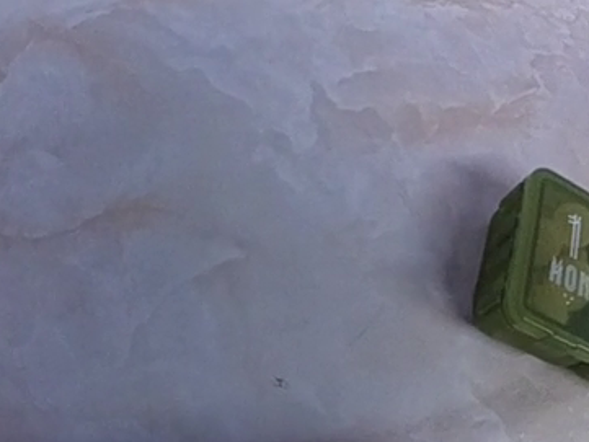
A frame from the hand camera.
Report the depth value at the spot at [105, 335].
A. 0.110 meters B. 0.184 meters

A.

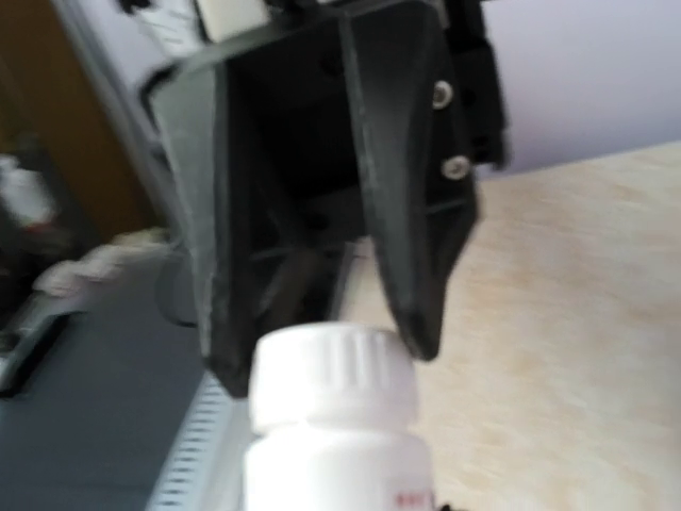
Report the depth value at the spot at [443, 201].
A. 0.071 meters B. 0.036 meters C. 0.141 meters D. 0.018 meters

C.

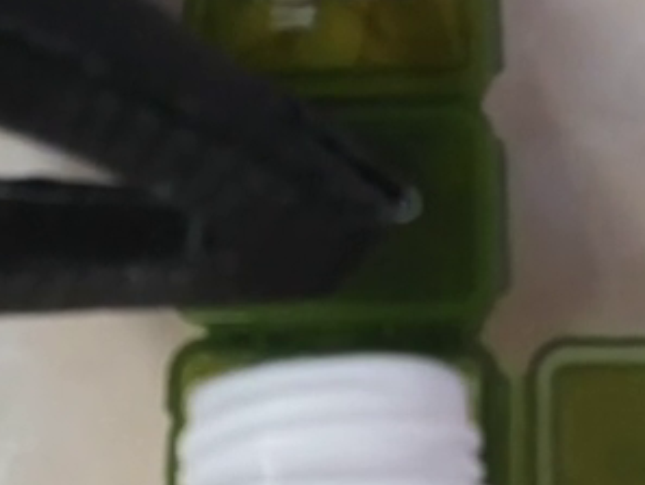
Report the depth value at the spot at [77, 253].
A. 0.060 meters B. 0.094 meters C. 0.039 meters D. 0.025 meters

B.

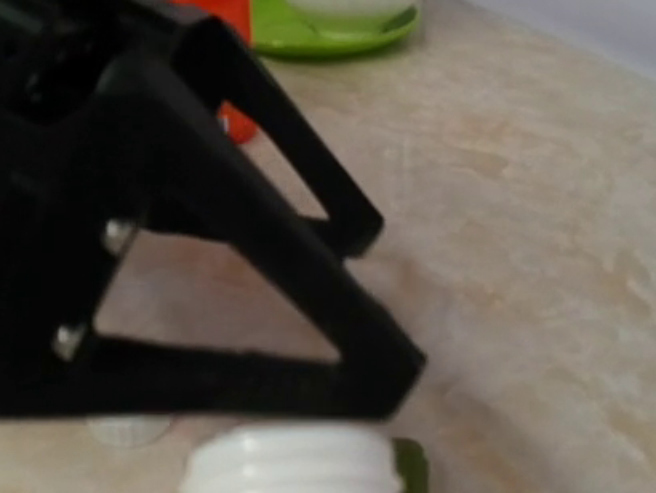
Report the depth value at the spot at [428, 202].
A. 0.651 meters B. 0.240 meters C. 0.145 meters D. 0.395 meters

D.

